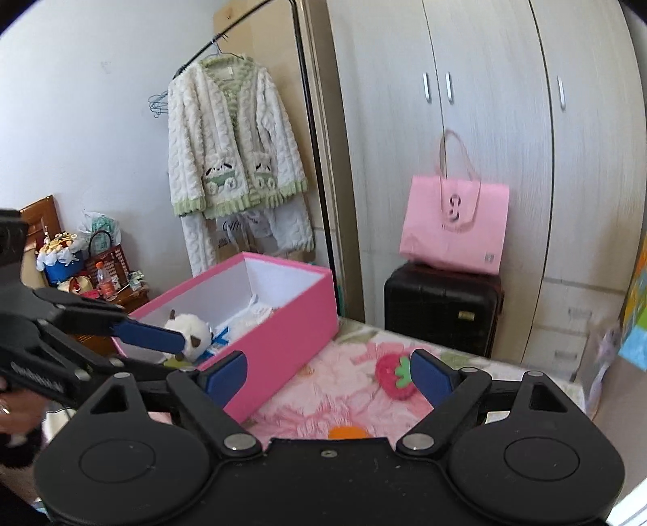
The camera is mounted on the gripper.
Q: What's the range from the camera to point (468, 129)?
A: about 73.5 cm
Q: I want to know how far point (309, 53) is from the camera.
A: about 95.8 cm
Q: In this picture, how far from the camera is point (378, 414)?
A: about 32.2 cm
Q: Depth ordering question: point (341, 419) in front of point (225, 204) relative to the camera?
A: yes
Q: camera to point (192, 170) distance pls
A: about 90.0 cm
Q: I'm wondering how far point (271, 71) is from point (468, 129).
A: about 90.1 cm
Q: distance camera point (271, 71)
A: about 107.5 cm
